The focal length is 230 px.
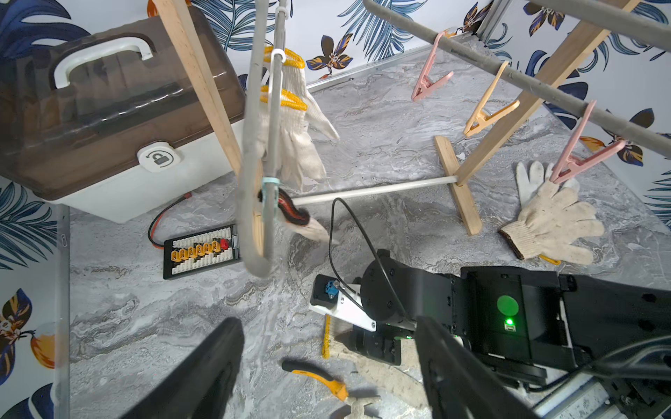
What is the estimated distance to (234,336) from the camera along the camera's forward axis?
90 mm

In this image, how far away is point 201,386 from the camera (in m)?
0.07

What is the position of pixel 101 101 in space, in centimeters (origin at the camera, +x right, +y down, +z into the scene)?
(-30.3, -11.9, 30.9)

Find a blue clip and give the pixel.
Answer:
(268, 195)

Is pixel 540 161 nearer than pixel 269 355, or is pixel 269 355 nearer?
pixel 269 355

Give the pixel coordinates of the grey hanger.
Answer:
(250, 145)

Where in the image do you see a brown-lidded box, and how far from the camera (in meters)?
[108, 108], 0.306 meters

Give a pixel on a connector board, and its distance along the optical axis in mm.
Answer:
(201, 250), 427 mm

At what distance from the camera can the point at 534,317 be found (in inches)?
7.38

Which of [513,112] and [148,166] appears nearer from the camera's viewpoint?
[513,112]

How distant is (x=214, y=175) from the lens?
0.48 m

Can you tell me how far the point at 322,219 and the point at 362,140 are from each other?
207 mm

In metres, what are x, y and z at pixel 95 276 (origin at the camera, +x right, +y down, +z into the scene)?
(-0.428, 0.135, 0.426)

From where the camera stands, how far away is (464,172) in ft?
1.56

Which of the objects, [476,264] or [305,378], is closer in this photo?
[305,378]

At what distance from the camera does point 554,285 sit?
0.626 feet

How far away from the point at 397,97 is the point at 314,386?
61.1cm

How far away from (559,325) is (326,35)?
2.029 feet

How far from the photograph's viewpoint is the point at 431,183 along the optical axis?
0.50m

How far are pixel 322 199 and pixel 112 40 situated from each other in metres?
0.41

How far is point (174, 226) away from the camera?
465mm
